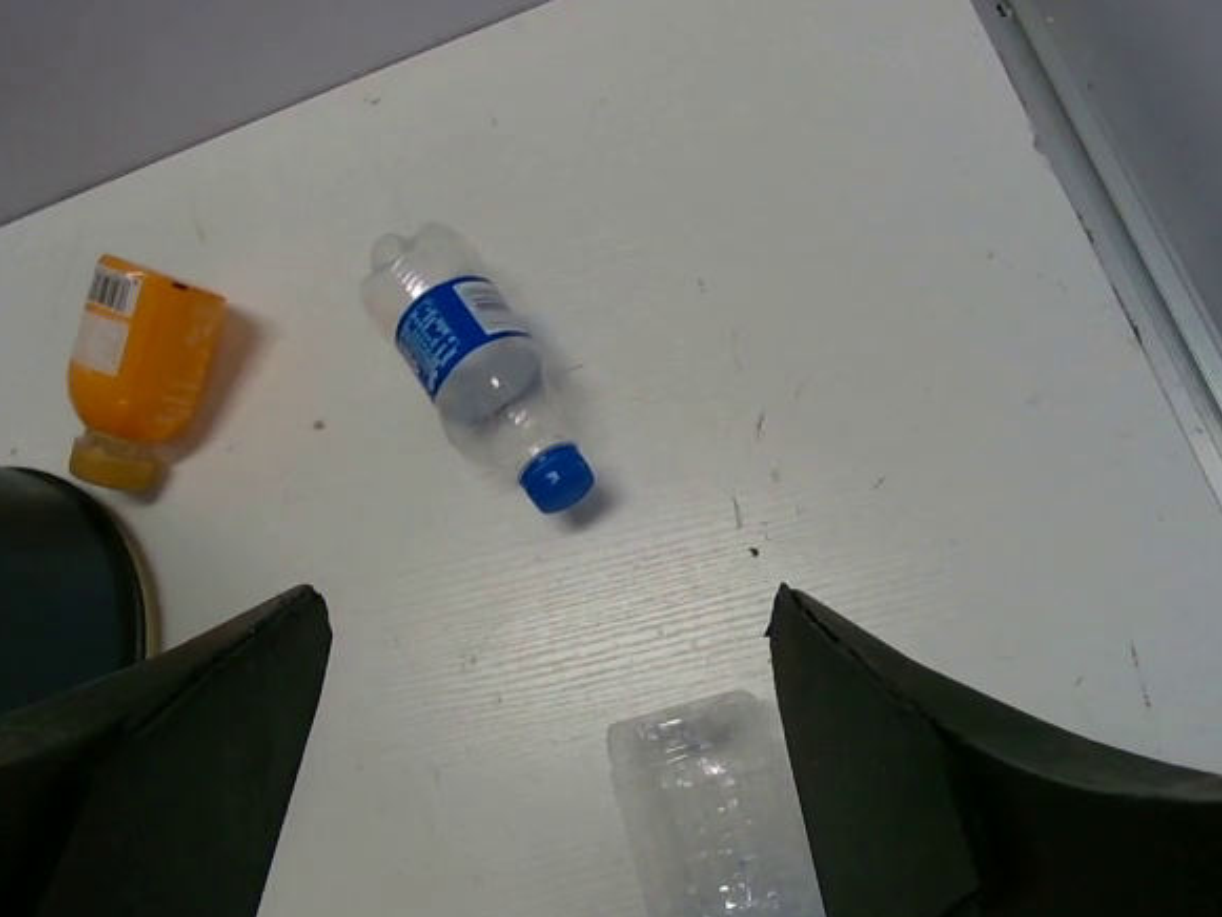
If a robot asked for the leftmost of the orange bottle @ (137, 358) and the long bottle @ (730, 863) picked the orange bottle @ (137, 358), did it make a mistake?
No
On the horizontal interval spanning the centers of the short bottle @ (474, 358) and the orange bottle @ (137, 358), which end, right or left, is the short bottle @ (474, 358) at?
Right
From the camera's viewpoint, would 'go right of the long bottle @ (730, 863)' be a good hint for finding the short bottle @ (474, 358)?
No
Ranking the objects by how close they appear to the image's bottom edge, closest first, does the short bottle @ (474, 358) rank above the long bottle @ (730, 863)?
No
